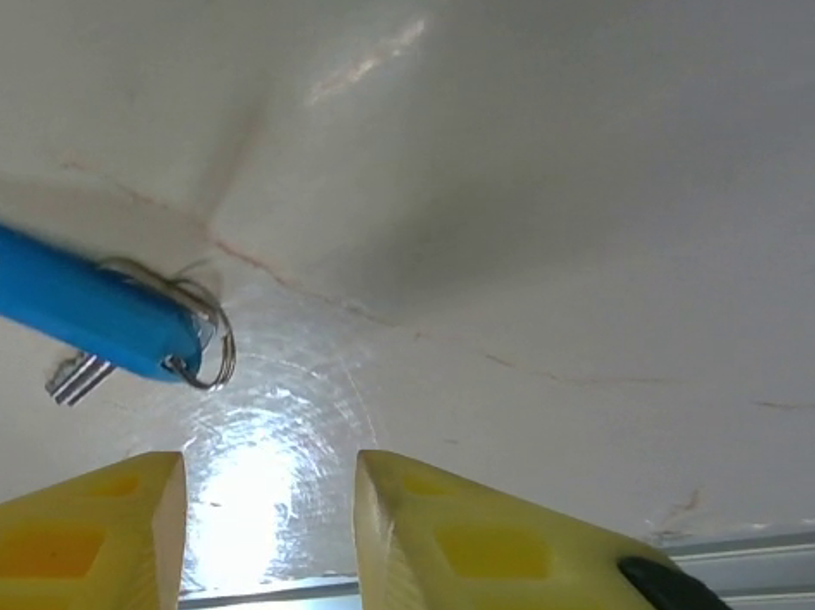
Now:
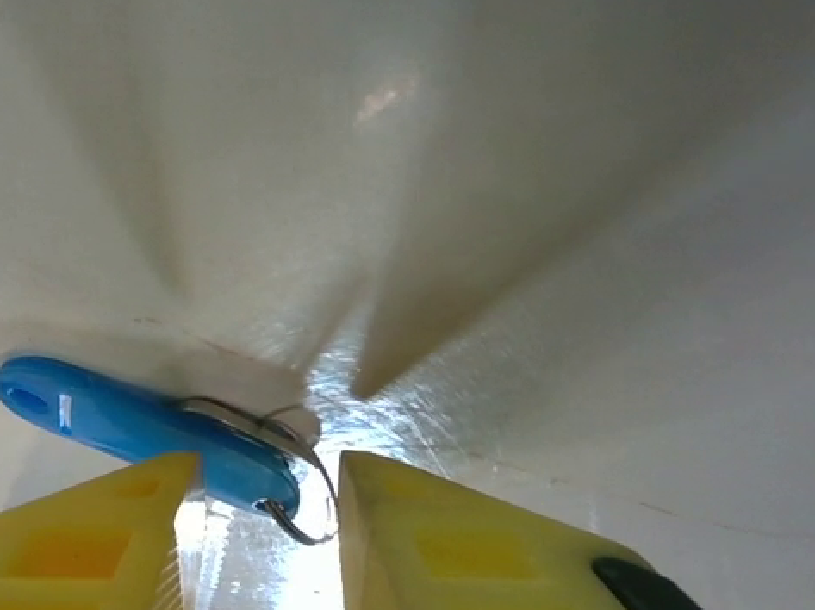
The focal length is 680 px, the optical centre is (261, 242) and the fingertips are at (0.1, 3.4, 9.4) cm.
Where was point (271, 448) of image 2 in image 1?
[179, 306]
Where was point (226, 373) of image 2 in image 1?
[140, 225]
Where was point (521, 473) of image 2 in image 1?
[390, 329]
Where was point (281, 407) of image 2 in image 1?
[189, 264]
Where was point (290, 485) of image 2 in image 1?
[194, 340]
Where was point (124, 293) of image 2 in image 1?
[54, 136]
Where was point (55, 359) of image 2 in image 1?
out of view
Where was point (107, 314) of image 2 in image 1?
[37, 161]
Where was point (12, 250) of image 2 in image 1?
out of view
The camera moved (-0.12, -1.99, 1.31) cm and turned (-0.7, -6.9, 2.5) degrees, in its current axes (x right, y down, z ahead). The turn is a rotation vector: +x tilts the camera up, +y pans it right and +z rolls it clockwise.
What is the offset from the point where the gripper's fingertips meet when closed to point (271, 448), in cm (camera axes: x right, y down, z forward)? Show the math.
Same point in image 1: (179, 306)
Lens distortion: small
Corrected for the turn = (179, 306) rotated by (0.7, 6.9, -2.5) degrees = (264, 299)
Shift in y = 299 − 448 = -149 px
Pixels from centre = 299 − 242 = 57 px
Depth = (focal length × move down − pixels from centre × move ahead) ÷ shift = (680 × (-1.99) − 57 × 1.31) ÷ (-149) = (-1353.2 − 74.67) ÷ (-149) = -1427.87 ÷ (-149) = 9.6 cm
Right of the camera = (x − centre x) × depth ÷ focal length = (271 − 261) × 9.6 ÷ 680 = 0.1 cm
Down from the camera = (y − centre y) × depth ÷ focal length = (448 − 242) × 9.6 ÷ 680 = 2.9 cm
From the fingertips = (right, down, depth) − fingertips = (0.1, 2.9, 9.6) − (0.1, 3.4, 9.4) = (0.0, -0.5, 0.2) cm
Would the fingertips close on that exact spot? yes
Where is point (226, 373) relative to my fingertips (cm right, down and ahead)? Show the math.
Same point in image 1: (140, 225)
Lens distortion: small
Corrected for the turn = (140, 225) rotated by (0.7, 6.9, -2.5) degrees = (222, 220)
Shift in y = 220 − 373 = -153 px
Pixels from centre = 220 − 242 = -22 px
Depth = (focal length × move down − pixels from centre × move ahead) ÷ shift = (680 × (-1.99) − (-22) × 1.31) ÷ (-153) = (-1353.2 − (-28.82)) ÷ (-153) = -1324.38 ÷ (-153) = 8.7 cm
Right of the camera = (x − centre x) × depth ÷ focal length = (226 − 261) × 8.7 ÷ 680 = -0.4 cm
Down from the camera = (y − centre y) × depth ÷ focal length = (373 − 242) × 8.7 ÷ 680 = 1.7 cm
From the fingertips = (right, down, depth) − fingertips = (-0.4, 1.7, 8.7) − (0.1, 3.4, 9.4) = (-0.5, -1.7, -0.7) cm
Would the fingertips close on that exact spot? no
